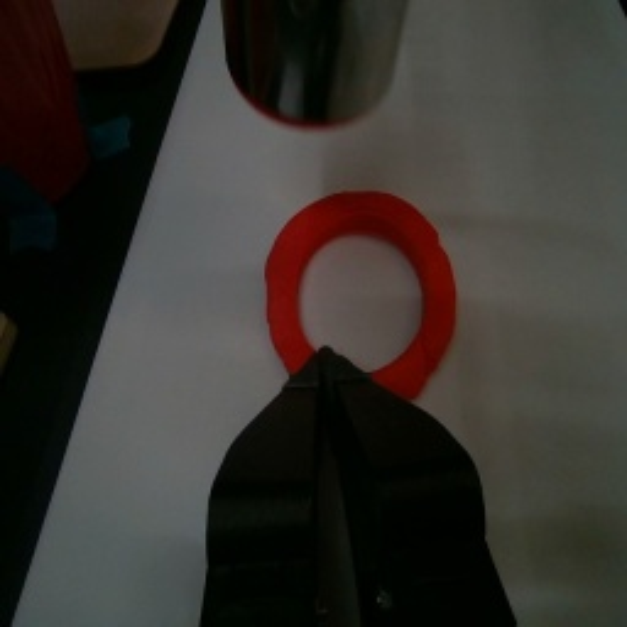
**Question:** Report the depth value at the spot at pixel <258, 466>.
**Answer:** The z-distance from the camera to the spot at pixel <258, 466> is 79 mm.

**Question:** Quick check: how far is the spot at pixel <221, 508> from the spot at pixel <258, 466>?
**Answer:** The spot at pixel <221, 508> and the spot at pixel <258, 466> sit about 10 mm from each other.

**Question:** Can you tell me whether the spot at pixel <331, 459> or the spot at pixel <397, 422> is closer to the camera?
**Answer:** Looking at the spot at pixel <331, 459> and the spot at pixel <397, 422>, the camera sits closer to the spot at pixel <397, 422>.

